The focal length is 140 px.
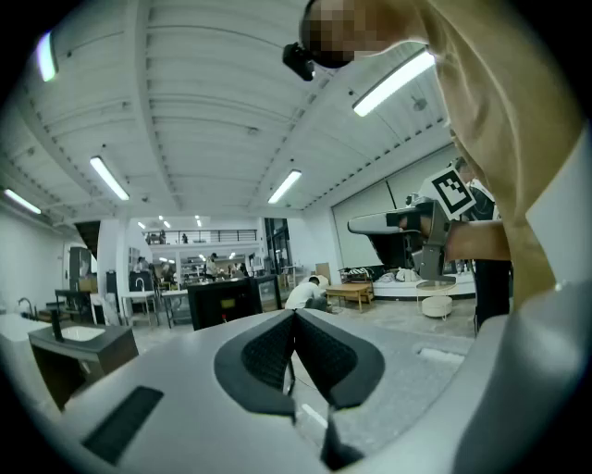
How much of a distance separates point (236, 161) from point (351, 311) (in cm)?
358.8

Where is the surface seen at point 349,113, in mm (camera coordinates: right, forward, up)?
(733, 1539, 1774)

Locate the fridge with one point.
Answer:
(222, 301)

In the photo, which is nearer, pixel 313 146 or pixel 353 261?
pixel 313 146

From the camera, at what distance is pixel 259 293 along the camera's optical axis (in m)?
0.830

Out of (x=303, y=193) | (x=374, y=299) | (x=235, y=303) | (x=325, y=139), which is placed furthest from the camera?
(x=303, y=193)

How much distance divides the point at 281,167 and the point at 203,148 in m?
1.393

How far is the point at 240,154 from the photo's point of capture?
80.69 inches

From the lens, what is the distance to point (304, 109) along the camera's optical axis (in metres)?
1.448

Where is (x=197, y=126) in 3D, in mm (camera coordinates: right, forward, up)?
(-1328, 1317, 1473)

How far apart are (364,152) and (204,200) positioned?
12.905 feet

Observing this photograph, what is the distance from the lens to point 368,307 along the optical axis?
2.482m

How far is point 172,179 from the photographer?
210.0 cm

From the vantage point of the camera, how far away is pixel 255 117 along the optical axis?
4.742 ft

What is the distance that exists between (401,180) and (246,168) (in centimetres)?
323.7

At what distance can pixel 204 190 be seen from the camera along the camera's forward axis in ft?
9.172

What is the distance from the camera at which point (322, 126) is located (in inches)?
69.18
